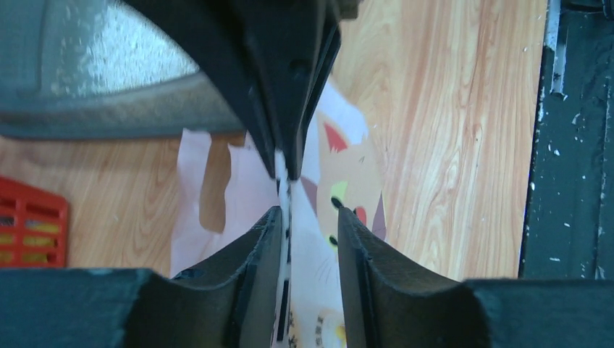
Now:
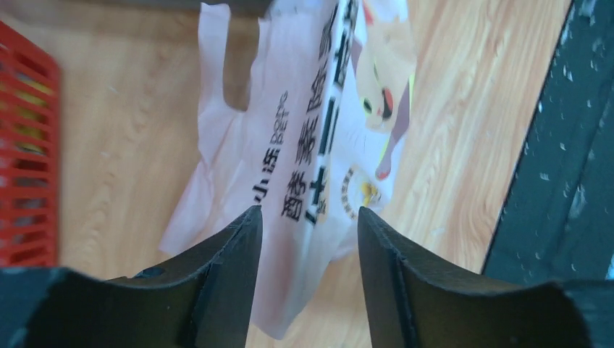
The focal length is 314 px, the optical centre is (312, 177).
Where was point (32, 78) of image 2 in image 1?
[42, 223]
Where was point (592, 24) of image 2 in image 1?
[565, 98]
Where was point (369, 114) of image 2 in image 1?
hidden
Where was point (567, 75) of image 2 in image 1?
[553, 150]
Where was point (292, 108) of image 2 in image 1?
hidden
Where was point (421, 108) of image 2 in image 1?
[410, 201]
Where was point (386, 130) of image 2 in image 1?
hidden
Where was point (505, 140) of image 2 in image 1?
[504, 223]
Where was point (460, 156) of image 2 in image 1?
[459, 246]
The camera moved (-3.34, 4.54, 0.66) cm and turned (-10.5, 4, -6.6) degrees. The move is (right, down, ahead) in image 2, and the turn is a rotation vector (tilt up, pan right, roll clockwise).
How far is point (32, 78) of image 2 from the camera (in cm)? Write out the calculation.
In image 1: (42, 223)
Lens distortion: small
Corrected for the turn = (42, 223) rotated by (10.5, -4, 6.6) degrees = (1, 132)
Shift in y = 132 - 78 = 54 px
Pixels from centre = 132 - 177 = -45 px
Depth = (focal length × move down - pixels from centre × move ahead) / shift = (314 × 4.54 - (-45) × 0.66) / 54 = (1425.56 - (-29.7)) / 54 = 1455.26 / 54 = 26.9 cm
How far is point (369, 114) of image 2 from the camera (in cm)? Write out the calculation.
In image 1: hidden, so can't triangulate
Estimated depth ≈ 19.6 cm
